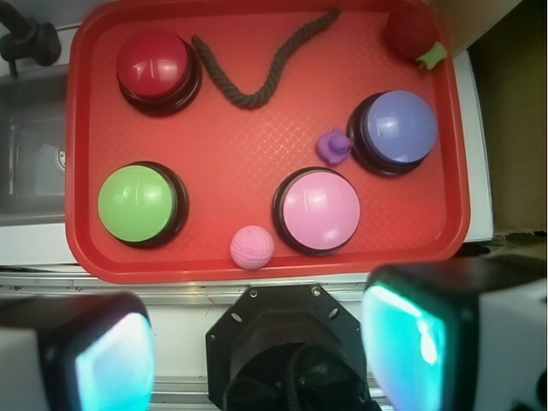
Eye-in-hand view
Camera-to-pink button at pixel [319, 211] range in millimetres? Use a full sentence. The distance from the camera to the pink button at pixel [319, 211] comes out to 254 millimetres.
How far from the camera would you say the blue button at pixel [395, 131] is in millimetres? Use a full sentence. Measured from the camera, the blue button at pixel [395, 131] is 257 millimetres away.
how far away is the spot at [416, 104] from the camera in this shot
(Unit: millimetres) Use a full sentence. The z-distance from the camera to the spot at [416, 104] is 261 millimetres.
how far is it the pink button at pixel [319, 211] to the blue button at pixel [395, 131]
(Unit: millimetres) Use a full sentence. The pink button at pixel [319, 211] and the blue button at pixel [395, 131] sit about 103 millimetres from each other.
How far is it from the spot at [416, 104] over to the spot at [163, 130] in millimetres? Use a full sentence. distance from the spot at [416, 104] to the spot at [163, 130] is roughly 251 millimetres
Please report the distance between the lens and the spot at [74, 110]. (Unit: millimetres) Use a full sentence. The distance from the camera to the spot at [74, 110] is 278 millimetres.
distance from the spot at [318, 121] to the spot at [74, 110] in millimetres? Use a full sentence. The spot at [318, 121] and the spot at [74, 110] are 252 millimetres apart.
